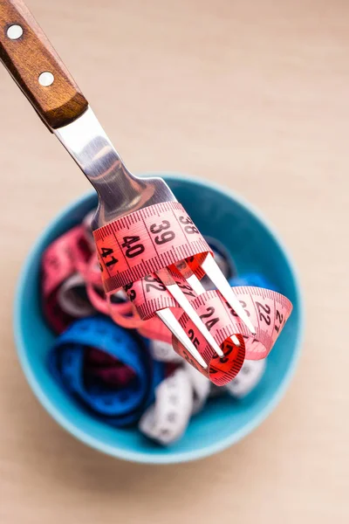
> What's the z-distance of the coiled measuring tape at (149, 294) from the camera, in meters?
Roughly 0.300 m.
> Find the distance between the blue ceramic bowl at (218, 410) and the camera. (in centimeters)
About 39.9 cm from the camera.
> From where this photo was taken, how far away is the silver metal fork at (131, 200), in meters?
Estimated at 0.304 m.
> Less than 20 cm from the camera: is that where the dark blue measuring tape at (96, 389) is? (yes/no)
no
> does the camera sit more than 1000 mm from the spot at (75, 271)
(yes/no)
no
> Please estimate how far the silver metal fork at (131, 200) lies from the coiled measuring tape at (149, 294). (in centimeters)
roughly 3.3 cm
